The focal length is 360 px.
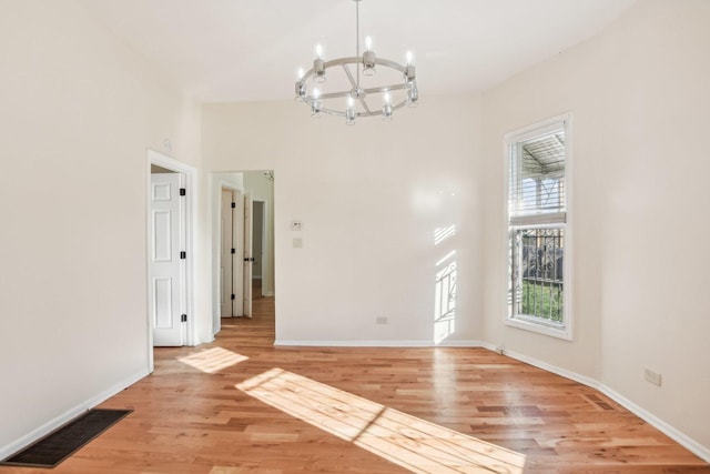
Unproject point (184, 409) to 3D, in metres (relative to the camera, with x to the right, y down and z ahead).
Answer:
(-1.32, 1.34, 2.80)

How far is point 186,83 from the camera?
157 inches

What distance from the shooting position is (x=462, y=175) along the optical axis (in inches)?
172

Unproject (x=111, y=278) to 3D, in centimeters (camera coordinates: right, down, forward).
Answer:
(-205, 35, 303)

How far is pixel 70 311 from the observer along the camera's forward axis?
261cm

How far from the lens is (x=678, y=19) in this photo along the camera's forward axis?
244cm

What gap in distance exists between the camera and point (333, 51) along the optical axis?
10.8ft

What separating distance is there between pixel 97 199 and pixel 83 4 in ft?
4.75

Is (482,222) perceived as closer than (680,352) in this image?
No

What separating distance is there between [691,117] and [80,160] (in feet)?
14.0

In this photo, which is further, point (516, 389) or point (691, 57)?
point (516, 389)

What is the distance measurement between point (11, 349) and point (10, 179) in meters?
1.03

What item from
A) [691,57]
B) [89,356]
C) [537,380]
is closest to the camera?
[691,57]

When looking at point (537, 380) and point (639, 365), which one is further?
point (537, 380)

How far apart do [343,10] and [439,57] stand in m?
1.18

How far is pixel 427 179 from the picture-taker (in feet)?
14.4

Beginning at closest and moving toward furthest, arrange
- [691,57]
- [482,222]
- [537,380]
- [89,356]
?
[691,57] < [89,356] < [537,380] < [482,222]

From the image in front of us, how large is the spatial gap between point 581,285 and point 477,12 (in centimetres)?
251

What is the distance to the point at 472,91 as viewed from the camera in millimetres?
4309

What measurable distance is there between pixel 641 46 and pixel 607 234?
4.82ft

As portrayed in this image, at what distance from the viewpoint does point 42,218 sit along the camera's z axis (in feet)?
7.82

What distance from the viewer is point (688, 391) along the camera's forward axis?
2332 millimetres

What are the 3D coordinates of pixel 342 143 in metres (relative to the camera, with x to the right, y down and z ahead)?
(-0.16, -1.15, 4.45)
